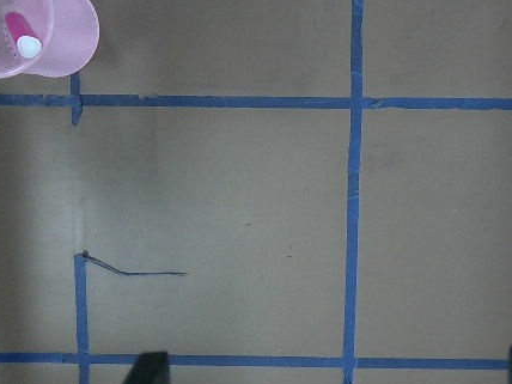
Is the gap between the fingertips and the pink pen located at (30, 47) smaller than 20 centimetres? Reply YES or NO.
NO.
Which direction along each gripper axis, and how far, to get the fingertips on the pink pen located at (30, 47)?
Left by 18.9 centimetres; up by 11.0 centimetres; forward by 22.5 centimetres.
